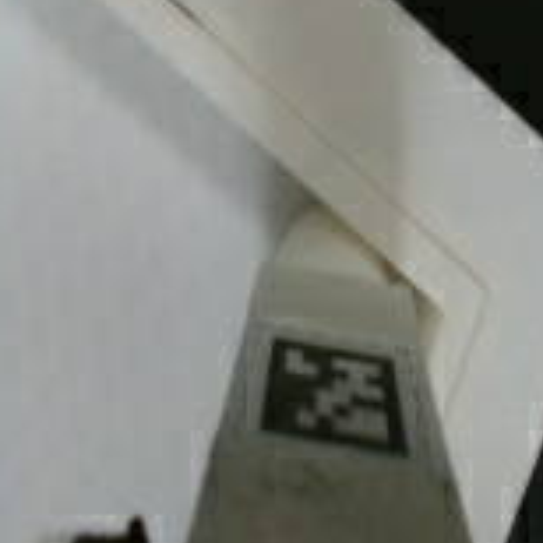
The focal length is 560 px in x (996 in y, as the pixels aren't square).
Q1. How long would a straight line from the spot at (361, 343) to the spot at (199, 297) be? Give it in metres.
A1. 0.069 meters or so.

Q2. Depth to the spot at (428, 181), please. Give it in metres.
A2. I'd say 0.117 meters.

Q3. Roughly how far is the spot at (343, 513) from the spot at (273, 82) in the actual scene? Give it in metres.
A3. Around 0.065 meters.

